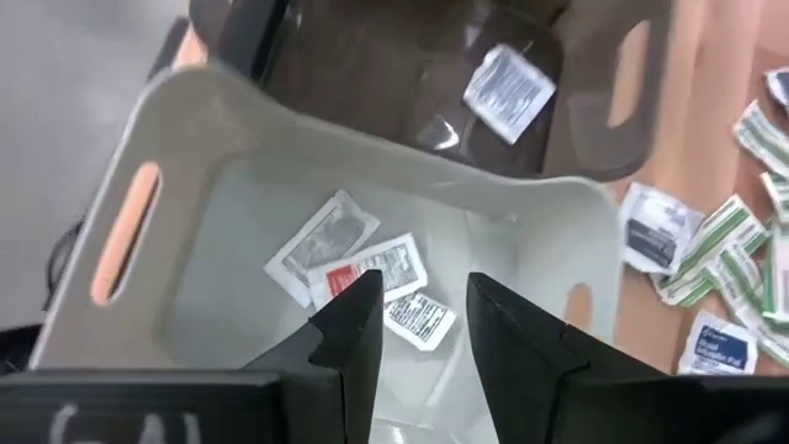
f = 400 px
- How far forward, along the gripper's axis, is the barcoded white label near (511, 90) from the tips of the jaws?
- Around 0.164 meters forward.
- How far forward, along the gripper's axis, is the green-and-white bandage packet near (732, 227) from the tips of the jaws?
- Around 0.144 meters forward.
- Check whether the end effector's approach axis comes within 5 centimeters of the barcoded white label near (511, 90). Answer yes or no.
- No
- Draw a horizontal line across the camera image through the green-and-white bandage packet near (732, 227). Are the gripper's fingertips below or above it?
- The gripper's fingertips appear below the green-and-white bandage packet near (732, 227) in the camera image.
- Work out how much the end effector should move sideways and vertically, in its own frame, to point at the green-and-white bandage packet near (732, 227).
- Go 0.207 meters to the right and 0.033 meters down.
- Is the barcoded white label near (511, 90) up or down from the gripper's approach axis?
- In the end effector's frame, pointing straight at the barcoded white label near (511, 90) requires the gripper to move up.
